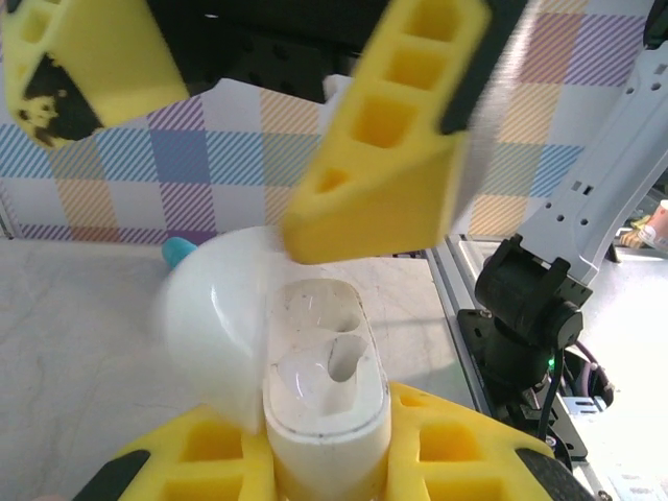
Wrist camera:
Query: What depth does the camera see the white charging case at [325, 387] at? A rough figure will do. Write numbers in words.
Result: six centimetres
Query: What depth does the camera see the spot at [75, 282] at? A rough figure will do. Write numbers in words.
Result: fifty-five centimetres
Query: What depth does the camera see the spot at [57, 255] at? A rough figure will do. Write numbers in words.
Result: sixty-one centimetres
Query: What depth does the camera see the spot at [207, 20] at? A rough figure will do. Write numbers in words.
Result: fifteen centimetres
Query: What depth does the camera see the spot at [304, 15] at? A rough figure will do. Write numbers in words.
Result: thirteen centimetres
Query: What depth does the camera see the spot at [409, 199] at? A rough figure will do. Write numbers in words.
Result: eight centimetres
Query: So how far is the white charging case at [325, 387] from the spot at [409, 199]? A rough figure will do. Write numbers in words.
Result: four centimetres
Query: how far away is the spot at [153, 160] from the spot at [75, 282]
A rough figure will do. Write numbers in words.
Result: twenty-two centimetres
